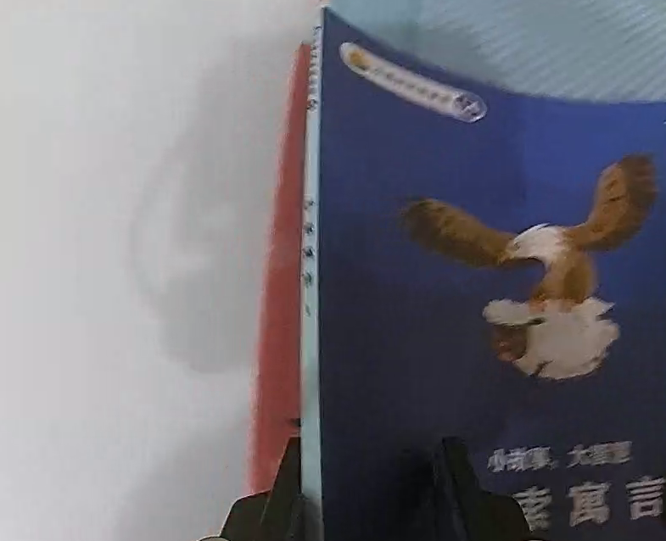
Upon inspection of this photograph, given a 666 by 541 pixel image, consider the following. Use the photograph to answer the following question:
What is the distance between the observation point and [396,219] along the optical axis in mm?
130

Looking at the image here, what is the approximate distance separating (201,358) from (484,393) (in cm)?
8.3

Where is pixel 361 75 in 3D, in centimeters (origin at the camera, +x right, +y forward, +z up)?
(0.7, 14.1, 5.6)

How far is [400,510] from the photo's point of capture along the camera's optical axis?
0.10m

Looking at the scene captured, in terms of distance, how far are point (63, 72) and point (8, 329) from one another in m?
0.10

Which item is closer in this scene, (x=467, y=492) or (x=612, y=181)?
(x=467, y=492)

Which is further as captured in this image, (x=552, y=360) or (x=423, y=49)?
(x=423, y=49)

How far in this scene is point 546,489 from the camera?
0.399 feet

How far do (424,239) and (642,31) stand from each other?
0.758ft

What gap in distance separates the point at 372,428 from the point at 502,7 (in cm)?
21.2

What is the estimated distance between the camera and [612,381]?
13.1 cm

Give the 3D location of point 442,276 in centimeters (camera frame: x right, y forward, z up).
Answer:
(2.8, 13.1, -0.1)

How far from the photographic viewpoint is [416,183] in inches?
5.38

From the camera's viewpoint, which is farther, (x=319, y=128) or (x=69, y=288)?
(x=69, y=288)

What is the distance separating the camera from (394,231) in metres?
0.13

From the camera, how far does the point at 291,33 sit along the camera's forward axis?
0.653 feet

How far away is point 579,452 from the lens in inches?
4.91

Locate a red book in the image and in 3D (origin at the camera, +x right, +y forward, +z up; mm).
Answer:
(282, 280), at (-13, 136, -2)
